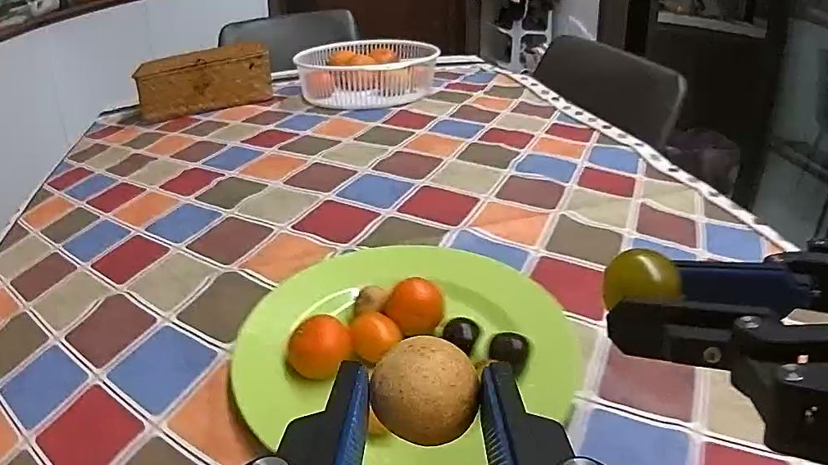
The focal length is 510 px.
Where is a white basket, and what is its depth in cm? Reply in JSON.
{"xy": [399, 82], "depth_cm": 78.1}
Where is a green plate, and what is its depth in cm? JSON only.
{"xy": [486, 292], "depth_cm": 36.6}
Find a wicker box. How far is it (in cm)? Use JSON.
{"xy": [213, 78], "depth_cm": 80.7}
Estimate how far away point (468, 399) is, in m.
0.122
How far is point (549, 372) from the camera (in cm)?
29.4
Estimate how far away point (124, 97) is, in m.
1.633
